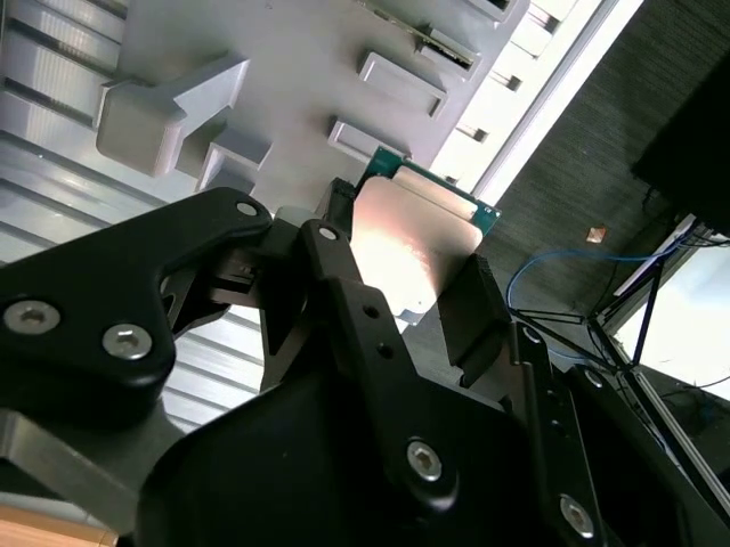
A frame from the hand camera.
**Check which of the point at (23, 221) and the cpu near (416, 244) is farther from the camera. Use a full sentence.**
Out of the point at (23, 221) and the cpu near (416, 244), the one further from the camera is the point at (23, 221).

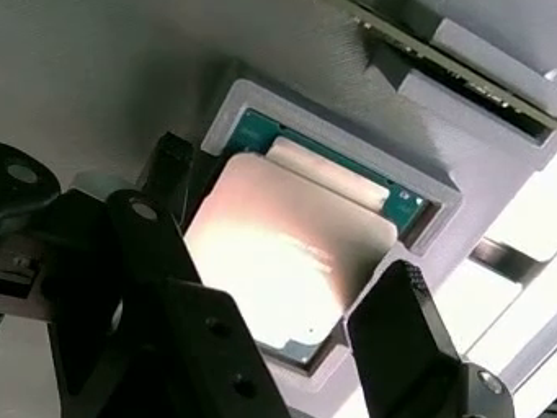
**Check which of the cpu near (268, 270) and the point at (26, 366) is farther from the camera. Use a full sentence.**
Out of the cpu near (268, 270) and the point at (26, 366), the one further from the camera is the point at (26, 366).

